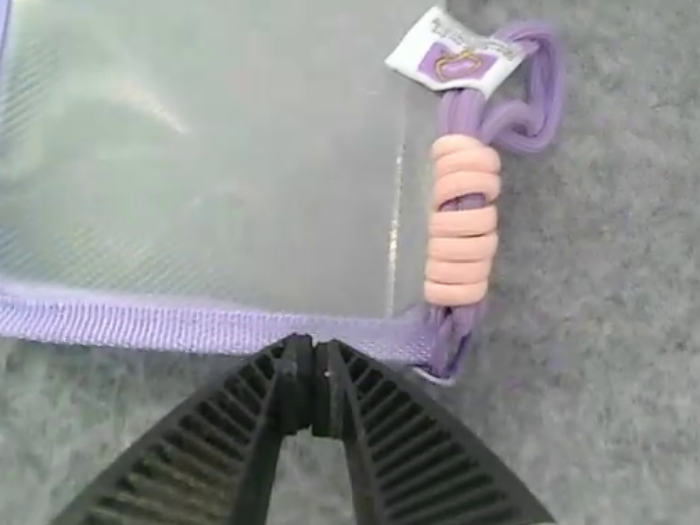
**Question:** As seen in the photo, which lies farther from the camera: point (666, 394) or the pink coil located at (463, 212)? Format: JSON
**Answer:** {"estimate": "point (666, 394)"}

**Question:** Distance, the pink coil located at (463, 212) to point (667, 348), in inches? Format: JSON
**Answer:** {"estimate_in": 4.1}

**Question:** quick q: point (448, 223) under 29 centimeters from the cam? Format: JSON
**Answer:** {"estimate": true}

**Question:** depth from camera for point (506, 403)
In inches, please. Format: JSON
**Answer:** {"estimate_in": 7.6}

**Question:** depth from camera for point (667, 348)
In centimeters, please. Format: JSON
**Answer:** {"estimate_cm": 21.6}

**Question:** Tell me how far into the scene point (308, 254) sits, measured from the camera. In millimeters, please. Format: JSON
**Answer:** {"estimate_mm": 184}

